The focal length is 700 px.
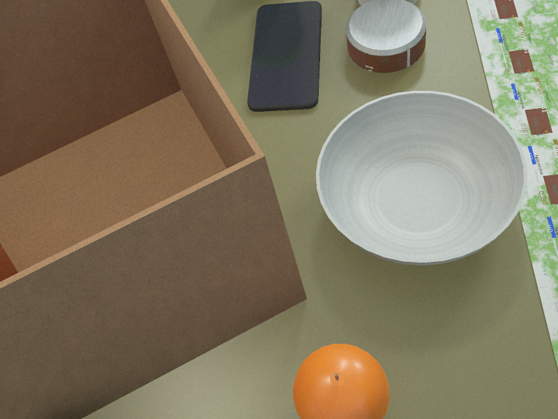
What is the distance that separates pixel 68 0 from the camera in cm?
63.3

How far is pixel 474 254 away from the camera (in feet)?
2.043

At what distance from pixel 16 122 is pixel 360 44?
1.194ft

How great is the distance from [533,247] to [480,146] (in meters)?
0.796

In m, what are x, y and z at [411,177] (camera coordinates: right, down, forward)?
(0.128, -0.031, 0.671)

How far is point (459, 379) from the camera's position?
0.567m

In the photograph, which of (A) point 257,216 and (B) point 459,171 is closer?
(A) point 257,216

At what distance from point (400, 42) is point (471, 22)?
4.06 inches

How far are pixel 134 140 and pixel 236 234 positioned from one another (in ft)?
0.986

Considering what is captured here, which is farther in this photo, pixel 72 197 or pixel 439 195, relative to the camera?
pixel 72 197

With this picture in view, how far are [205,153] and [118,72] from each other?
0.402ft

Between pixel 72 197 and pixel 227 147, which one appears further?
pixel 72 197

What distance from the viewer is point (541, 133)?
151.1 cm

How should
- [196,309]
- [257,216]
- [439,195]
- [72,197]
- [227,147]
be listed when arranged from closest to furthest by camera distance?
[257,216]
[196,309]
[227,147]
[439,195]
[72,197]

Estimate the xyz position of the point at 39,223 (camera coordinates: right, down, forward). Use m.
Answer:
(-0.246, 0.014, 0.713)

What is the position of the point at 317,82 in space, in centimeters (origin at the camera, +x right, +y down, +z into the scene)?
(4.1, -13.7, 74.7)

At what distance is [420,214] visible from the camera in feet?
2.125

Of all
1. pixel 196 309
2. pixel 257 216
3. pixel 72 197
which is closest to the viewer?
pixel 257 216

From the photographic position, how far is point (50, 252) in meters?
0.692

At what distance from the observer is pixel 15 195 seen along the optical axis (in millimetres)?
737

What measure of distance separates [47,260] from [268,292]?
21.0cm

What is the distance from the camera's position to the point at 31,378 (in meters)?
0.513

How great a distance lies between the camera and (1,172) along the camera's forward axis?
75.0 cm
